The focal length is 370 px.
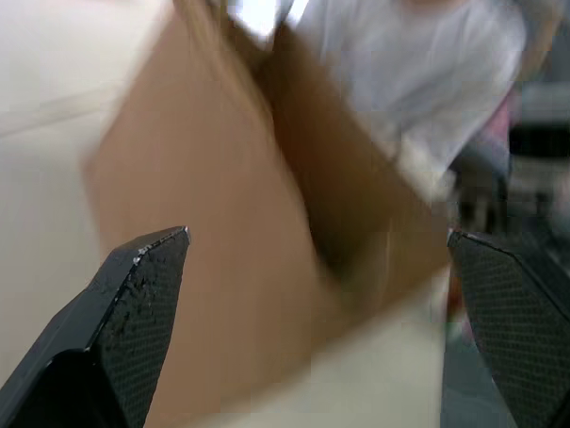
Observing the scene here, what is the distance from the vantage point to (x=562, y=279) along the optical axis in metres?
0.068

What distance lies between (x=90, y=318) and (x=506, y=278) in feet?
0.258

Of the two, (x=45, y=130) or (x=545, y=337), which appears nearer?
(x=545, y=337)

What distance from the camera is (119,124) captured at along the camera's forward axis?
227mm

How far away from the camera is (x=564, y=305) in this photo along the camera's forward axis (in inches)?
2.45

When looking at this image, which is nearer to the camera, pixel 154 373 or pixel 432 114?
pixel 154 373

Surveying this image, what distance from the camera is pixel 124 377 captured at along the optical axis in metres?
0.063

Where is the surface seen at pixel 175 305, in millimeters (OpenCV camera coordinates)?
(-27, 22, 90)

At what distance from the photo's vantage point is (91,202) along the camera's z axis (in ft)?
0.805

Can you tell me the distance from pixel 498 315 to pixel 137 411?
2.94 inches

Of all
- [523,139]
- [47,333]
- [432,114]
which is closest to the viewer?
[47,333]

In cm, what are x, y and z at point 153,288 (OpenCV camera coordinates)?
(-2.7, 1.5, 7.6)

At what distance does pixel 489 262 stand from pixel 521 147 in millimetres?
224

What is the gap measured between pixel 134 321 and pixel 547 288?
7.4 cm

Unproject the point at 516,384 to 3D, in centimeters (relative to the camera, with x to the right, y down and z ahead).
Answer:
(4.5, 3.3, 7.1)

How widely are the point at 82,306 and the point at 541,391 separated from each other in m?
0.081

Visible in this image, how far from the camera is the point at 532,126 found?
0.255 m

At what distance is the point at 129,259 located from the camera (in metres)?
0.070

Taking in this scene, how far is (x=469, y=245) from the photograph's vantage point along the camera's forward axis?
0.091 metres

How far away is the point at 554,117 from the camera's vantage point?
0.806 ft

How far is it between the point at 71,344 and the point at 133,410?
19 mm

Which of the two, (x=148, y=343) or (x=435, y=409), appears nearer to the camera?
(x=148, y=343)

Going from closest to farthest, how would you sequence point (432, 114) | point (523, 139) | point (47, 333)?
point (47, 333) → point (523, 139) → point (432, 114)
